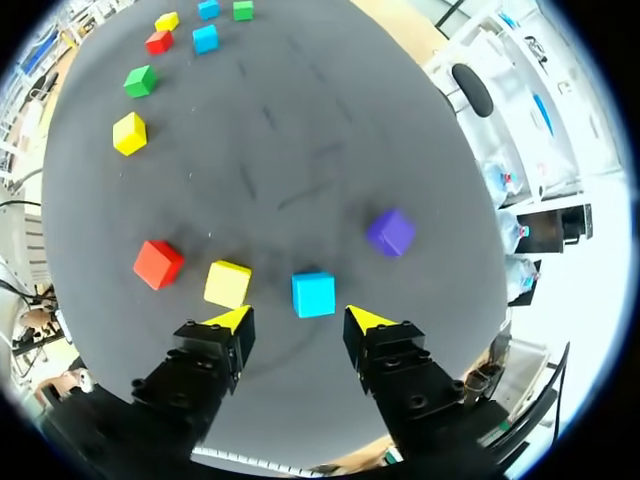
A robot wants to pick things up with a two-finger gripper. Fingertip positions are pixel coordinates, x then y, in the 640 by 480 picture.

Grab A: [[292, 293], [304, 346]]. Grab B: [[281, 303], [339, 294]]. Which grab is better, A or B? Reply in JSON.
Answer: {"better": "B", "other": "finger_hits_object"}

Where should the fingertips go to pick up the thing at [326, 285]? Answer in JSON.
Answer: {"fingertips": [[281, 294], [338, 287]]}

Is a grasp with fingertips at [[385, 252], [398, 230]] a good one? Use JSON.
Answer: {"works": false, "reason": "too_narrow"}

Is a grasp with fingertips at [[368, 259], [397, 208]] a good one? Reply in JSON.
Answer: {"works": true}

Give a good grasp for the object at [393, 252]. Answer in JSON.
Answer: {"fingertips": [[358, 217], [411, 250]]}

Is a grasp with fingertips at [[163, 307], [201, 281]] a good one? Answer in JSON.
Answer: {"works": false, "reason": "slips"}

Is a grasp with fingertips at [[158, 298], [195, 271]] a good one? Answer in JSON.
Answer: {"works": false, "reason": "slips"}

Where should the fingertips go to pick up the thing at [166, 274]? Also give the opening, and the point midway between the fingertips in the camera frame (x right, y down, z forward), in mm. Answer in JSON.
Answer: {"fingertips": [[161, 304], [184, 229]], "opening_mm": 74, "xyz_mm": [-120, 31, 158]}

